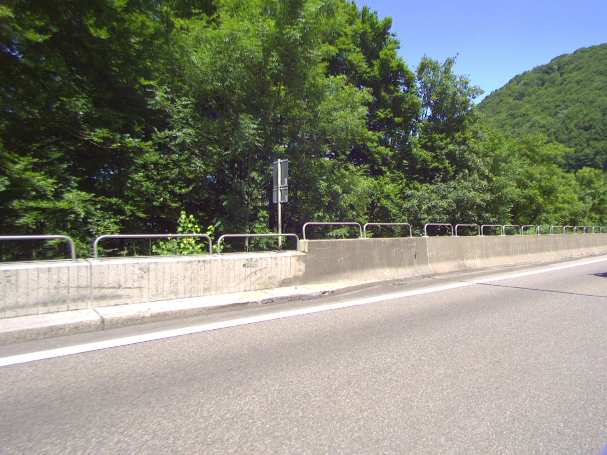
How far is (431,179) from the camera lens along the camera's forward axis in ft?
89.2

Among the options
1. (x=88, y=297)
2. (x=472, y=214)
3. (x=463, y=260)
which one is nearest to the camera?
(x=88, y=297)

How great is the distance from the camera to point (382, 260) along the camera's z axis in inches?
424

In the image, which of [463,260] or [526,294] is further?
[463,260]

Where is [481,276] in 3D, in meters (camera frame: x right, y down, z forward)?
(5.35, 1.42, 11.68)

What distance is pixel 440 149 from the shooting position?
24.1 m

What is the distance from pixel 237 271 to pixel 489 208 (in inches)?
884

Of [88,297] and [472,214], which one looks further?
[472,214]

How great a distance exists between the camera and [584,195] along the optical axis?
1697 inches

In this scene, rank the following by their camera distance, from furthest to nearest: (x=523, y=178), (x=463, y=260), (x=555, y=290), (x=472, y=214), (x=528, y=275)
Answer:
(x=523, y=178)
(x=472, y=214)
(x=463, y=260)
(x=528, y=275)
(x=555, y=290)

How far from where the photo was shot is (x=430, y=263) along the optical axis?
12190 millimetres

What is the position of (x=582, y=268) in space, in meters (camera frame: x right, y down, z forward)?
(9.99, 1.41, 13.78)

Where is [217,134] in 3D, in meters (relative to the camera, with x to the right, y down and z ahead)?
(-3.21, -3.36, 15.01)

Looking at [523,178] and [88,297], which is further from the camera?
[523,178]

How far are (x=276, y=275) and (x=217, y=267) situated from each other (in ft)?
4.65

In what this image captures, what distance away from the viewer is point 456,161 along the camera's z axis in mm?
27480

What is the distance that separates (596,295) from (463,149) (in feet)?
55.0

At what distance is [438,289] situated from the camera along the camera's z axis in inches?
362

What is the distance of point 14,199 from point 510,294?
39.6 feet

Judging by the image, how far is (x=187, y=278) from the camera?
7.35m

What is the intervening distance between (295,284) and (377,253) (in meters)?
2.90

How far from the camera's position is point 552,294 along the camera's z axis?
835 centimetres

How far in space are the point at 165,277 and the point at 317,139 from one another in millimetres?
10266
